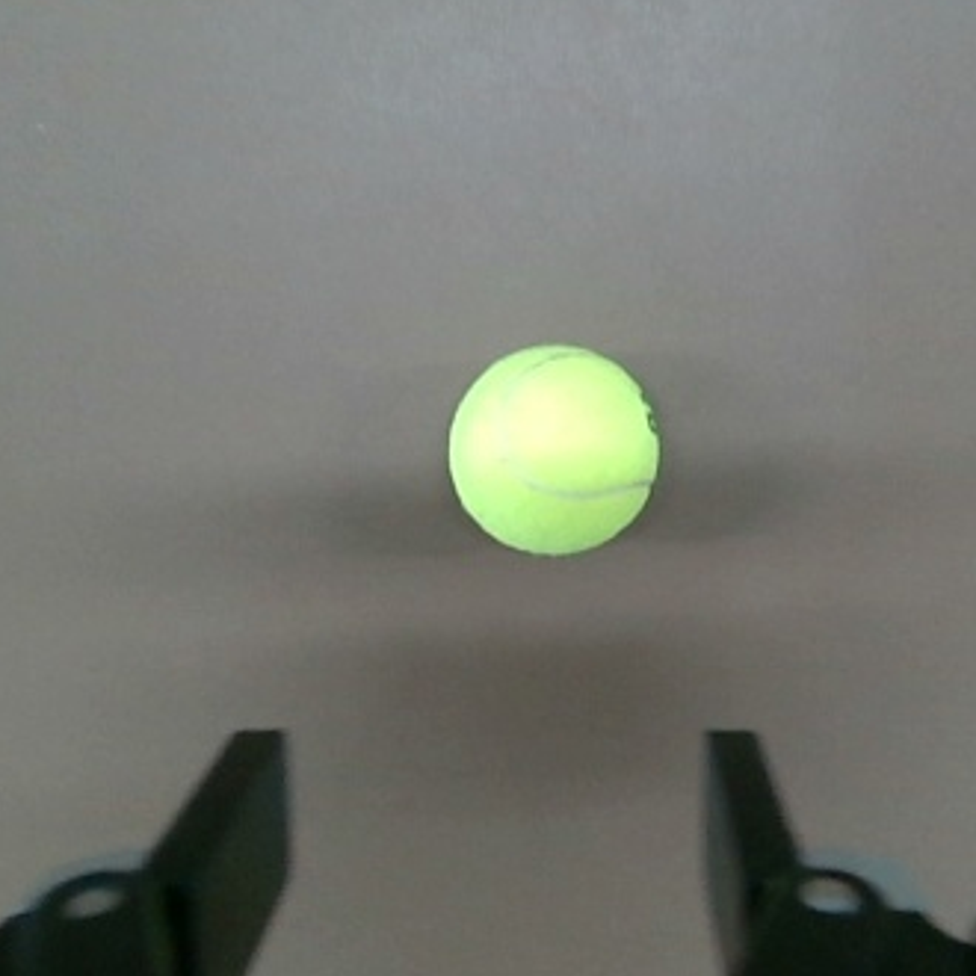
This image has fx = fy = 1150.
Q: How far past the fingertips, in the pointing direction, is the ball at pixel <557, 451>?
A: 7.6 inches
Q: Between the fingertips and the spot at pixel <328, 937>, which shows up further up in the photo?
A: the fingertips
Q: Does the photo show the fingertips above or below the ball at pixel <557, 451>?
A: below
